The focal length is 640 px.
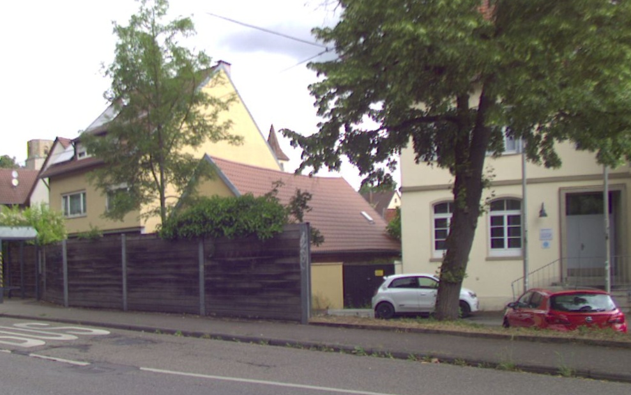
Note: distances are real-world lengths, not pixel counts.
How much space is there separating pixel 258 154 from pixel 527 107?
26.4m

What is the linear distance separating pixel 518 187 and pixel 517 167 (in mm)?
714

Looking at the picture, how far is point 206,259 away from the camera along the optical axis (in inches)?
592

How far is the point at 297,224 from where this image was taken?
16509 millimetres

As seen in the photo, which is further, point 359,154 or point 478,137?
point 478,137

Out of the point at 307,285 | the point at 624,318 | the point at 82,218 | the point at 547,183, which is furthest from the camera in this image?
the point at 82,218

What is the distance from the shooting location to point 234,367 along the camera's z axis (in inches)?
357

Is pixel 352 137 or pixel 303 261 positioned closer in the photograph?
pixel 303 261

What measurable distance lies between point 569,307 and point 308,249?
5.76m

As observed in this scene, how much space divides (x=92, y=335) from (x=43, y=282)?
31.3ft

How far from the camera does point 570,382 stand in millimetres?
8034

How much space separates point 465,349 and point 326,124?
7.18 meters

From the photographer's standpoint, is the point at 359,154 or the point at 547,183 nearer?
the point at 359,154

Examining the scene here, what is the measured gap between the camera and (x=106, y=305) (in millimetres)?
17211

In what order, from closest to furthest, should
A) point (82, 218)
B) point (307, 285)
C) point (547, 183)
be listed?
point (307, 285), point (547, 183), point (82, 218)

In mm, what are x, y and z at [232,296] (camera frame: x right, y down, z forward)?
(-1906, 2197, 14495)

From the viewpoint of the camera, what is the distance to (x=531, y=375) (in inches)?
331

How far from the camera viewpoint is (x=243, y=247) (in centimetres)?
1436

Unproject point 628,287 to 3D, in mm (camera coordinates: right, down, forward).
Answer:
(9618, 2817, 22032)

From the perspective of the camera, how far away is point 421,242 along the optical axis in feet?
84.5

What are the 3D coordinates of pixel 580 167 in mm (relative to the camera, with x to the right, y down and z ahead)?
(9118, -921, 24887)

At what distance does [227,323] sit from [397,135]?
5.73 metres

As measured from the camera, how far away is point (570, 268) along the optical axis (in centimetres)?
2550
